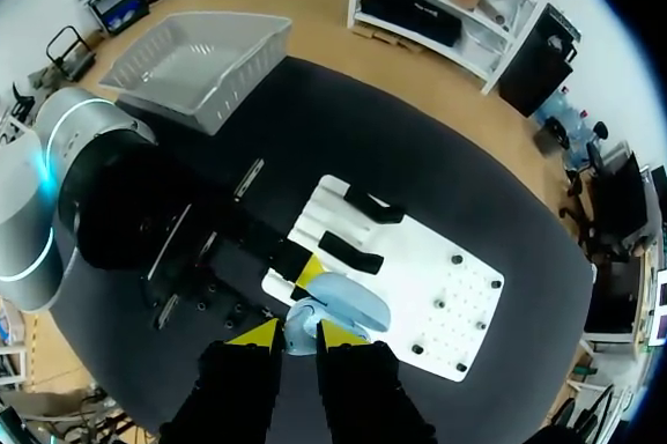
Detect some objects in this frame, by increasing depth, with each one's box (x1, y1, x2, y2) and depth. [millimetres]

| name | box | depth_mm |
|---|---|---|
| black curved bracket | [318, 231, 384, 274] | 255 |
| white plastic board | [262, 176, 504, 382] | 262 |
| black curved bracket | [343, 186, 406, 224] | 265 |
| gray plastic basket | [99, 12, 291, 134] | 362 |
| cardboard box | [373, 29, 399, 45] | 1311 |
| cardboard box | [351, 23, 375, 38] | 1330 |

